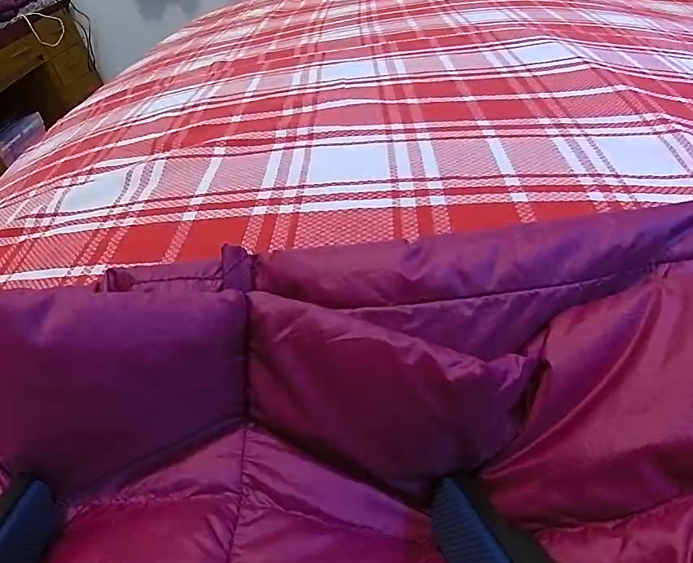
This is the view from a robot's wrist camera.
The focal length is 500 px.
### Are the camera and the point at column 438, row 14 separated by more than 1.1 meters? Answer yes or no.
No.

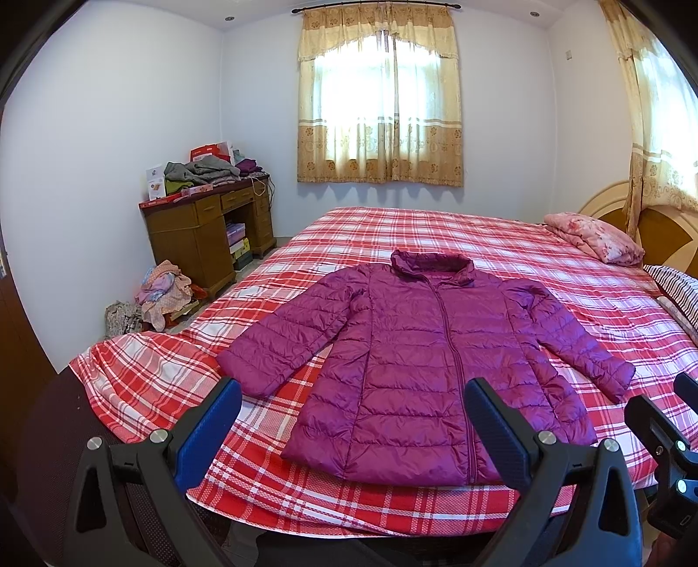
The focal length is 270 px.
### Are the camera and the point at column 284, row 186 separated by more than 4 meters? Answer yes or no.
No.

